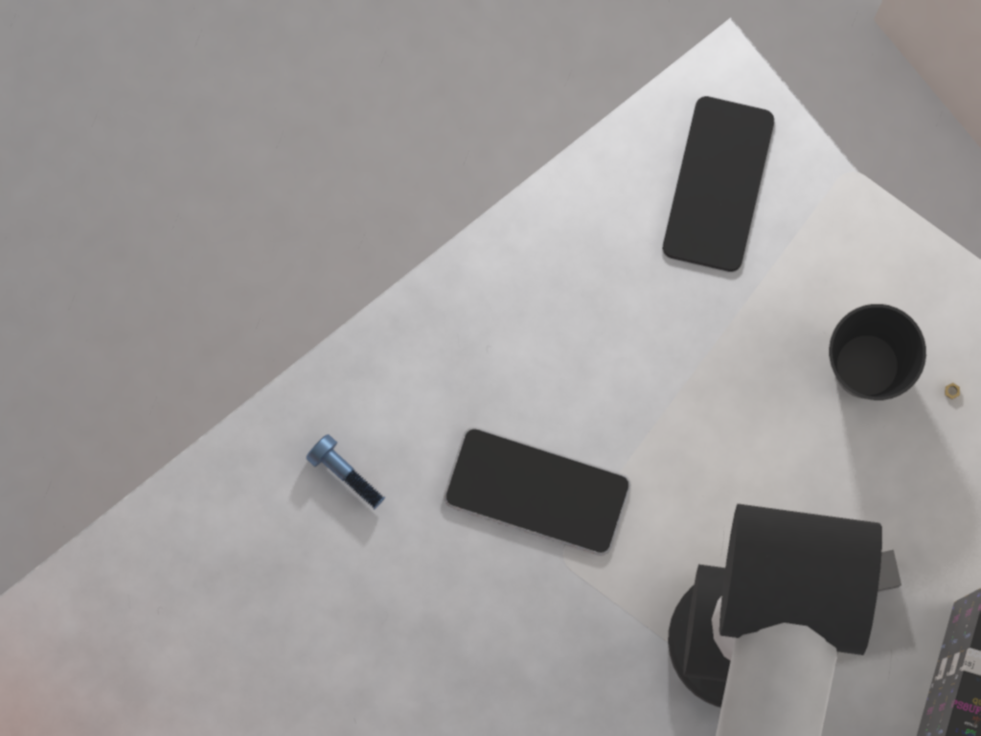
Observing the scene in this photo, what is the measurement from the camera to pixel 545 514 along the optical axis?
3.202 m

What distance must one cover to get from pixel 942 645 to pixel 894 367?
0.253m

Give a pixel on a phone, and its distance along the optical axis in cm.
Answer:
(536,491), 320.4 cm

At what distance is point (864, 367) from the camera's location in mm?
3223

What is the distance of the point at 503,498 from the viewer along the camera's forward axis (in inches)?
126.12

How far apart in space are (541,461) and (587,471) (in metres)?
0.042

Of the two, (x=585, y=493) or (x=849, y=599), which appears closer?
(x=849, y=599)

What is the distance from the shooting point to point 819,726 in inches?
99.71

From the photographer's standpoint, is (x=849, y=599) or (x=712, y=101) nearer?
(x=849, y=599)

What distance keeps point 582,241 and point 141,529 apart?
47.6 centimetres

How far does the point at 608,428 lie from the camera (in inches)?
126.79

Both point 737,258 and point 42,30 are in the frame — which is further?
point 42,30

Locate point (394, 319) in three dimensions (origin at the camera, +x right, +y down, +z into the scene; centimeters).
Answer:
(-8.7, -4.4, 323.4)

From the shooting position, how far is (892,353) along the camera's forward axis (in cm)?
322.5

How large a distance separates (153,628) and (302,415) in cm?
23.2

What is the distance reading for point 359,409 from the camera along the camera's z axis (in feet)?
10.574

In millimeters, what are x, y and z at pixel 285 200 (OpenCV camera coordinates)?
(-233, -191, 4079)

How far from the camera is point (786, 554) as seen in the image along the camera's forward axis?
8.215 ft
